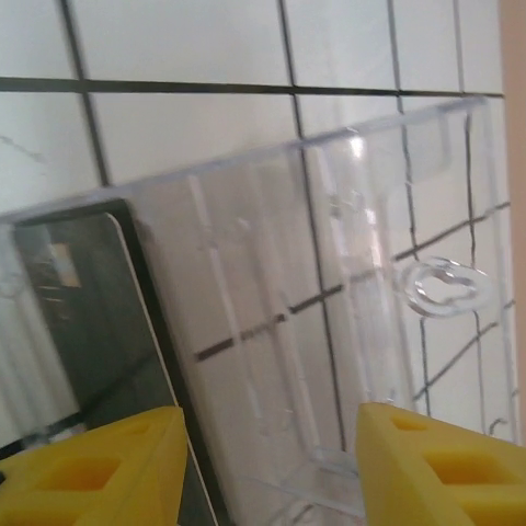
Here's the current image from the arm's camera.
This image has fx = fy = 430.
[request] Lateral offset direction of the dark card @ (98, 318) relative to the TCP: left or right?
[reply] Left.
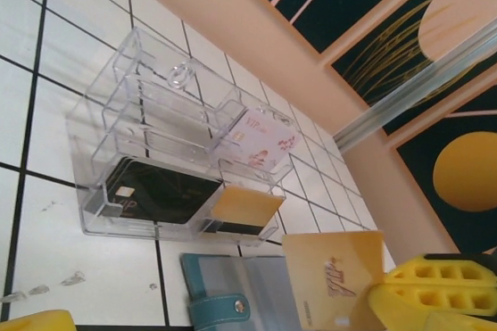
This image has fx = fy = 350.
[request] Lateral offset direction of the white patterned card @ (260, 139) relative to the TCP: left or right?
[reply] Right.
